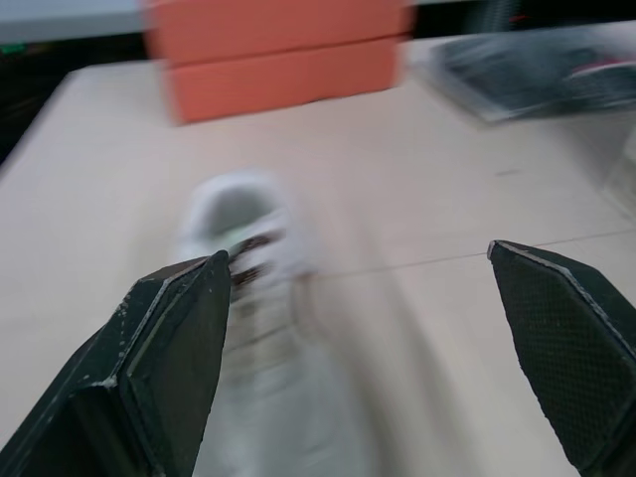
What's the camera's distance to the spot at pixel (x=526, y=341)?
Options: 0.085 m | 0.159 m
0.085 m

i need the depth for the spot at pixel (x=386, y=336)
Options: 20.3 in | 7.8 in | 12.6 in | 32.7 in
7.8 in

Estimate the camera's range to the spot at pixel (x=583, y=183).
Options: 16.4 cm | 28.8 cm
28.8 cm

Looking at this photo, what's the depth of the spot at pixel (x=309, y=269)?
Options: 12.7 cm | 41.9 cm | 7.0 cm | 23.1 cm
23.1 cm

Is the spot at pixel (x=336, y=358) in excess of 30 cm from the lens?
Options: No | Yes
No

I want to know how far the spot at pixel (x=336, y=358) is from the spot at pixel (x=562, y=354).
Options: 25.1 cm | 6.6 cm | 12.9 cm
12.9 cm

